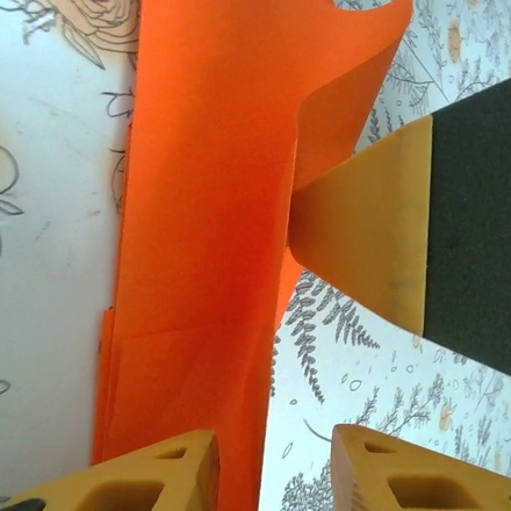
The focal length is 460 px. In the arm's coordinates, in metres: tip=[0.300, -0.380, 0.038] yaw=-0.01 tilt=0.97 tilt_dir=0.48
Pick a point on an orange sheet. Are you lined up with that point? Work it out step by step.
Orange sheet: at (207, 174)
Going straight down, the gripper lands at: (198, 425)
Offset right in the picture ~ 0.004 m
Offset up in the picture ~ 0.059 m
Picture right, in the arm's axes = (cos(yaw), sin(yaw)) = (cos(-0.01), sin(-0.01)) = (1.000, -0.010)
Picture up, in the arm's axes = (-sin(yaw), cos(yaw)) = (0.010, 1.000)
Move = offset right * picture right + offset up * picture up = 0.004 * (1.000, -0.010) + 0.059 * (0.010, 1.000) = (0.005, 0.059) m
Goal = tip + move = (0.300, -0.380) + (0.005, 0.059) = (0.305, -0.321) m
Distance to move = sqrt(0.005**2 + 0.059**2) = 0.059 m
Lined up (within 0.02 m)? 0.059 >= 0.02, so no
